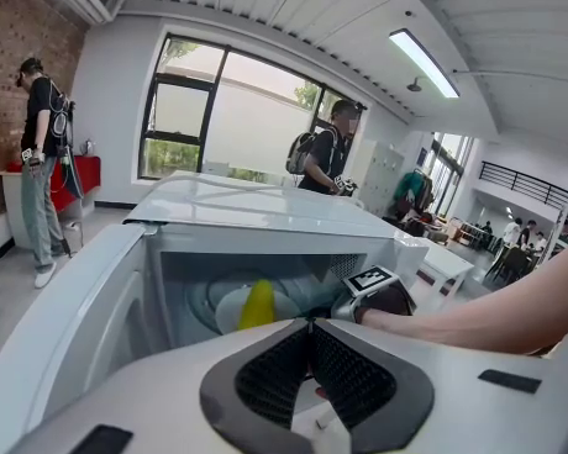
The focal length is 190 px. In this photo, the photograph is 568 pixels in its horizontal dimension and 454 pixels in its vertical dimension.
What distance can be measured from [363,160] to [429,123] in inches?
72.40

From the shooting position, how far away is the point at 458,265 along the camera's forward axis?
44.62 inches

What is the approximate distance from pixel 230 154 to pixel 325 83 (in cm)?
207.5

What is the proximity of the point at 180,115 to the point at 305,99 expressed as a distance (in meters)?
2.04

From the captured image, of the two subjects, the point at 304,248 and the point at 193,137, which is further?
the point at 193,137

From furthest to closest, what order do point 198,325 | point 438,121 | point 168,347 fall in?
1. point 438,121
2. point 198,325
3. point 168,347

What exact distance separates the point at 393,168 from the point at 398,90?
1482 millimetres

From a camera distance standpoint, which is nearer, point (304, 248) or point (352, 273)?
point (304, 248)

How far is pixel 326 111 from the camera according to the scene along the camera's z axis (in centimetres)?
307.6

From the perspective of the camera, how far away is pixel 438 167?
4353mm

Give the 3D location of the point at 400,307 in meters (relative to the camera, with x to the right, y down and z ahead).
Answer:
(0.163, 0.117, 0.222)

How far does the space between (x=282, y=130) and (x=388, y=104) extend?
2180mm

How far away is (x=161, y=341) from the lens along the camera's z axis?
0.606 feet

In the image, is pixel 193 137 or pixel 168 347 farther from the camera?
pixel 193 137

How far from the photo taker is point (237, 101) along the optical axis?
262.5cm

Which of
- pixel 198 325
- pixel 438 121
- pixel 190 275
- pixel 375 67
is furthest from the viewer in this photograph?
pixel 438 121

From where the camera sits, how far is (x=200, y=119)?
2.55 meters

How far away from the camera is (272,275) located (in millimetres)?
472

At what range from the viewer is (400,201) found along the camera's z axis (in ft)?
12.72

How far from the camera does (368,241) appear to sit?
0.26m

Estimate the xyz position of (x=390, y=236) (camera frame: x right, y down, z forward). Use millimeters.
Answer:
(184, 16, 291)

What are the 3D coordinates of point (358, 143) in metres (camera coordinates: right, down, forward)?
(1.402, -1.623, 3.242)

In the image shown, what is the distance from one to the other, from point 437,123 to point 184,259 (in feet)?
15.03
